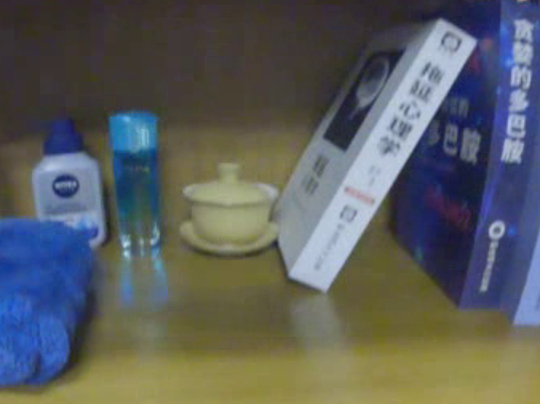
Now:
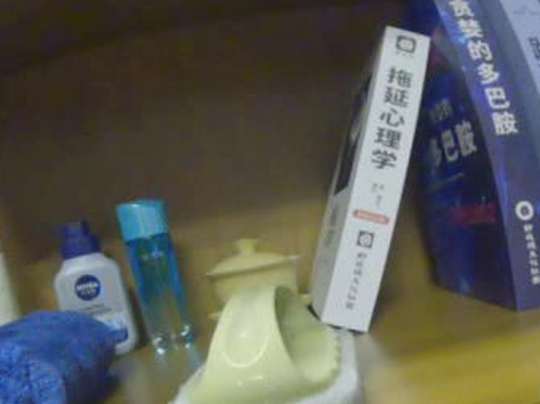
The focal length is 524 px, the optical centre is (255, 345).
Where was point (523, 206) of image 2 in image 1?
[497, 226]
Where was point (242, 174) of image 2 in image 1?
[236, 93]
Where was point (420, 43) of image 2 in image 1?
[465, 45]
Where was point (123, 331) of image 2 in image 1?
[94, 229]
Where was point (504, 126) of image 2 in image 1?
[510, 154]
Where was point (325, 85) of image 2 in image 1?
[347, 21]
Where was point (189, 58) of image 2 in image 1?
out of view
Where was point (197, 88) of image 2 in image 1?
out of view
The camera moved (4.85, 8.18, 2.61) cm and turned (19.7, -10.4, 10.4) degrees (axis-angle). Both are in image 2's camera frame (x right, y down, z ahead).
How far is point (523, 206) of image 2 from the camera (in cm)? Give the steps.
Match in image 1: (497, 226)
Lens distortion: too large to triangulate
Depth: about 29.1 cm
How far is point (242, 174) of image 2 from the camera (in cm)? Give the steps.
Match in image 1: (236, 93)
Lens distortion: too large to triangulate
Depth: about 49.5 cm
